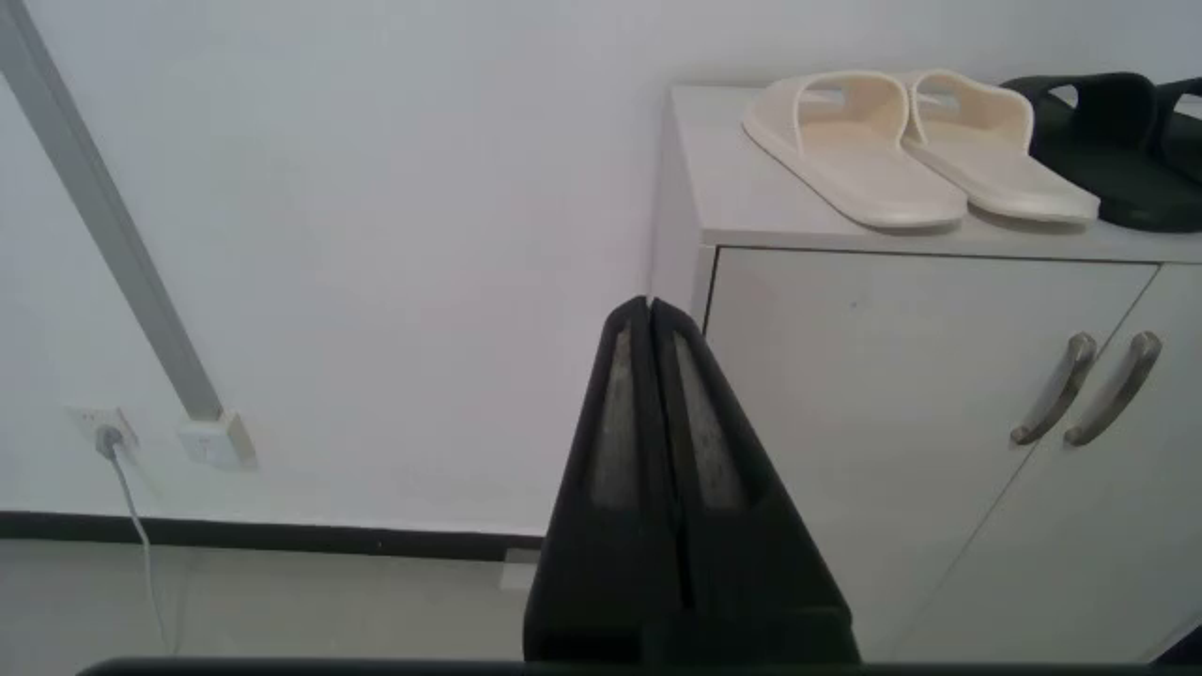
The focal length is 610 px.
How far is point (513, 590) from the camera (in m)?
0.779
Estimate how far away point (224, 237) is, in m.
0.535
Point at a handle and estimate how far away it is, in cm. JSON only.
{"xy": [1082, 432], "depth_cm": 34.0}
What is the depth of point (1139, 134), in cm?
33.1
